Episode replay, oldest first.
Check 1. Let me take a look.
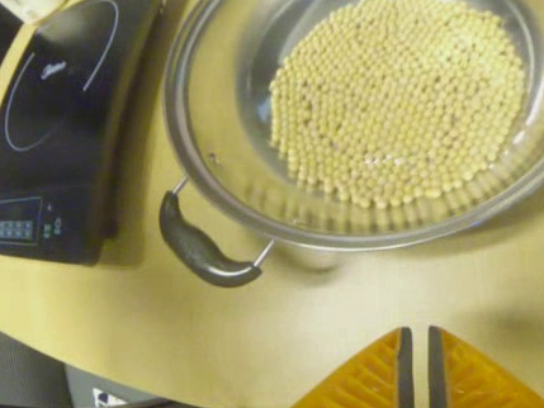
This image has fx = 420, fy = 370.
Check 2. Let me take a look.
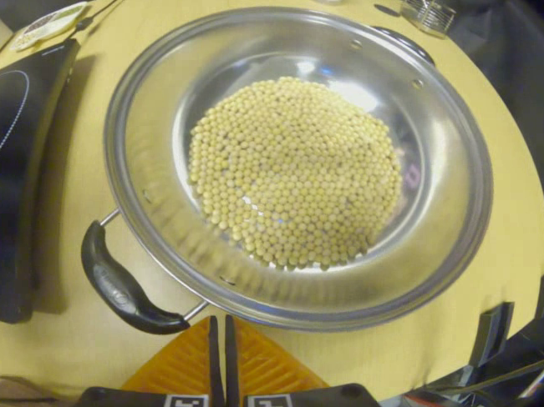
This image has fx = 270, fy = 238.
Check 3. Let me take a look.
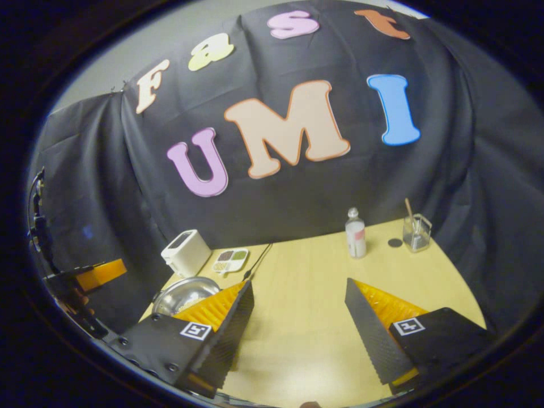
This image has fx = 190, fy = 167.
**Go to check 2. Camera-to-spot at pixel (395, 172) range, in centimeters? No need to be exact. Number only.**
23

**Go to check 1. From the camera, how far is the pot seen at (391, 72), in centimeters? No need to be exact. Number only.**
26

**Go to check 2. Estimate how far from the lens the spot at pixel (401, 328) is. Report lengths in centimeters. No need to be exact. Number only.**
21

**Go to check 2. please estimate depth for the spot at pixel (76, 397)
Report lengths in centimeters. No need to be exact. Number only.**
15

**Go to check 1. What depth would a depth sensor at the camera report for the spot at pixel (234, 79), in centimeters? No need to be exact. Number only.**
30

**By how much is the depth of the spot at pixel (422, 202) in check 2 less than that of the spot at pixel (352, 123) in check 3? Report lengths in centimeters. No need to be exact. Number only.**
27

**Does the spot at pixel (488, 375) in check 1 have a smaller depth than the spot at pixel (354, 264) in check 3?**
yep

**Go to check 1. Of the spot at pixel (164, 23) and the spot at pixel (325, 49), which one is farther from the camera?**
spot at pixel (164, 23)

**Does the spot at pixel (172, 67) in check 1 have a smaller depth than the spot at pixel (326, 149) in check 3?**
yep

